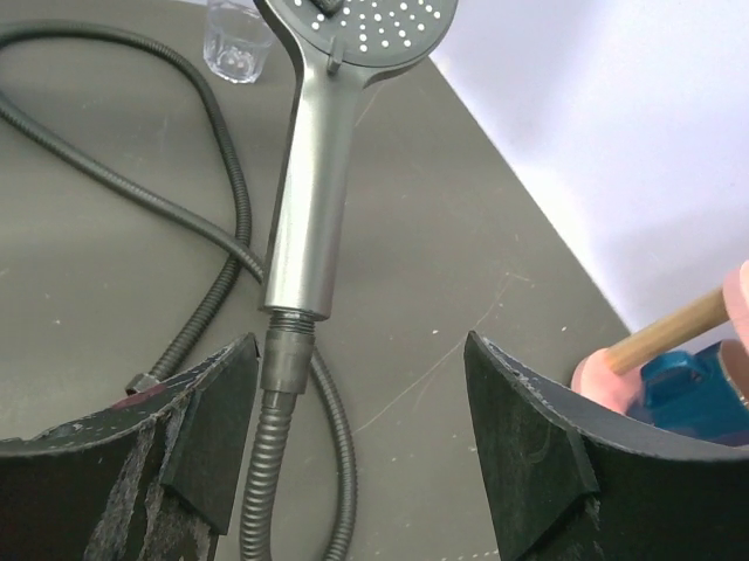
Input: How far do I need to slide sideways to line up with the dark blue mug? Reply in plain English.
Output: About 26.9 cm to the right, I think.
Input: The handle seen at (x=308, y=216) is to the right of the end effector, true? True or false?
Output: false
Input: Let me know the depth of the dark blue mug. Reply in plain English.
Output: Close to 37.4 cm.
